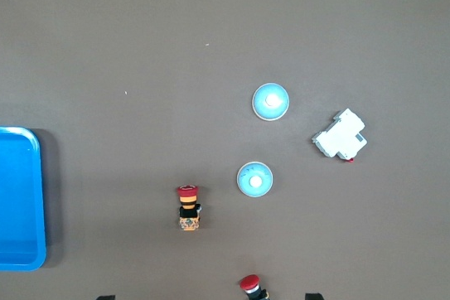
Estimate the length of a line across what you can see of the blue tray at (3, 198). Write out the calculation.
True size: about 26.4 cm
Opposite edges: (5, 127), (5, 270)
Size in the image = 270 - 127 = 143 px
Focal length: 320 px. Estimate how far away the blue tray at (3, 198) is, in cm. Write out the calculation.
Depth = focal length * true size / size in the image = 320 * 26.4 / 143 = 59.1 cm
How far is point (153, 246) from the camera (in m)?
0.608
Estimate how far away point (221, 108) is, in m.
0.572
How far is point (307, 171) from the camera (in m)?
0.583
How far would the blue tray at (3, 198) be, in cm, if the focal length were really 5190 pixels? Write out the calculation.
Depth = focal length * true size / size in the image = 5190 * 26.4 / 143 = 958.2 cm
